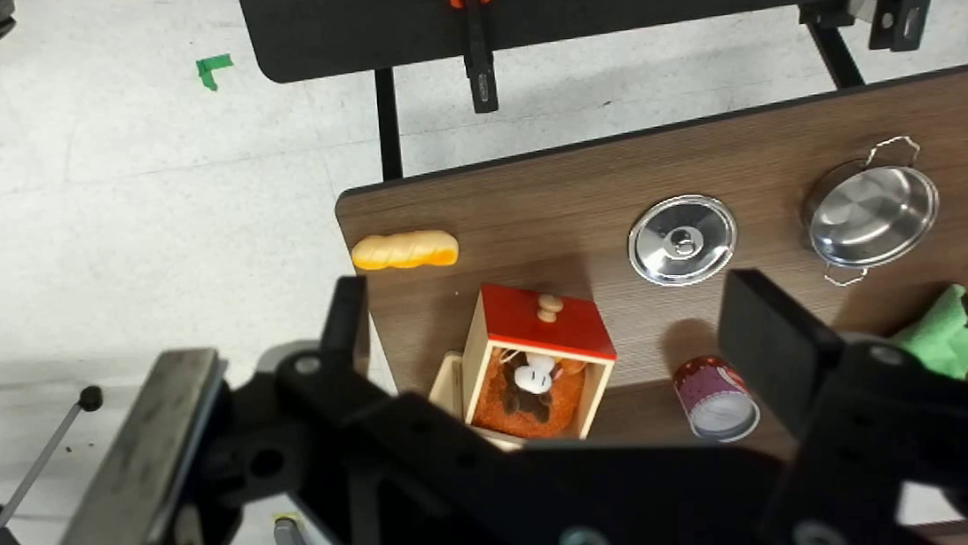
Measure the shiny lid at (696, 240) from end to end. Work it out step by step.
Real size ≈ 9.5 cm
Endpoints: (629, 240), (735, 240)
Size in the image = 735 - 629 = 106 px
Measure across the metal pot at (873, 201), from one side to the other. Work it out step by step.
Real size ≈ 9.3 cm
Endpoints: (844, 164), (898, 257)
Size in the image = sqrt((898 - 844)^2 + (257 - 164)^2) = 108 px
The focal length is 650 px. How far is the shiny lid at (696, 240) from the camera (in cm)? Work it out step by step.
Depth = focal length * real size / size in the image = 650 * 9.5 / 106 = 58.3 cm
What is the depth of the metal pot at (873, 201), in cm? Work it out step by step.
Depth = focal length * real size / size in the image = 650 * 9.3 / 108 = 56.0 cm
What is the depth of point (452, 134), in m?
1.324
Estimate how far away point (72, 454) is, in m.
1.925
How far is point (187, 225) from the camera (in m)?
1.502
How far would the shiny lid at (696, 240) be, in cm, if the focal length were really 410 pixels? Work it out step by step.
Depth = focal length * real size / size in the image = 410 * 9.5 / 106 = 36.7 cm
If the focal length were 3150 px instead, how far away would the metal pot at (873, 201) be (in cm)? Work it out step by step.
Depth = focal length * real size / size in the image = 3150 * 9.3 / 108 = 271.3 cm
